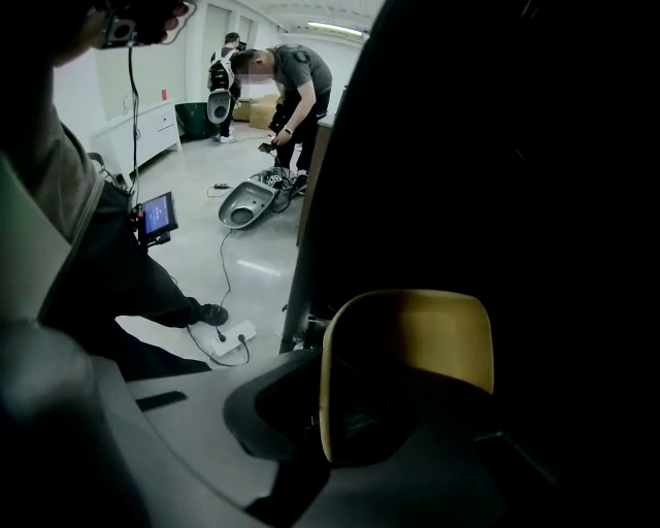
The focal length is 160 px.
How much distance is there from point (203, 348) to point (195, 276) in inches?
16.95

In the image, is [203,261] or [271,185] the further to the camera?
[271,185]

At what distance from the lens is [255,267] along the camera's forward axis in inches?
36.20

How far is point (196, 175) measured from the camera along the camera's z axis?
1.21 m

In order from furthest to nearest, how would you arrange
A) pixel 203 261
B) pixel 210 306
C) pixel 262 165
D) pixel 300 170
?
pixel 262 165 → pixel 300 170 → pixel 203 261 → pixel 210 306

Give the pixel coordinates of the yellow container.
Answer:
(413, 335)

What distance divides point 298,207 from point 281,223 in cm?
23.7

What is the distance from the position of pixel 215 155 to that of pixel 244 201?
1.29 meters

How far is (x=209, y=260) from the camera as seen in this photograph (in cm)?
86.4

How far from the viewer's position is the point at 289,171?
1.25 m

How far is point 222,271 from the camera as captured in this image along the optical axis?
0.85 meters

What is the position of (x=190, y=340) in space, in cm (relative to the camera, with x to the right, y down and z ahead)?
(-76.9, 39.9, 65.4)

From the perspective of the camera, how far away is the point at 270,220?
43.98 inches

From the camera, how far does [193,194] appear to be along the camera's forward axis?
1.09 meters

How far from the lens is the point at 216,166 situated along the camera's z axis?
1.34 meters

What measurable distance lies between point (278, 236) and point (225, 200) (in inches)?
19.19

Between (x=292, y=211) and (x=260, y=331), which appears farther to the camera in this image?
(x=292, y=211)

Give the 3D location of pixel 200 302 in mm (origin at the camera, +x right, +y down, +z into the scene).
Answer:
(-738, 193, 744)
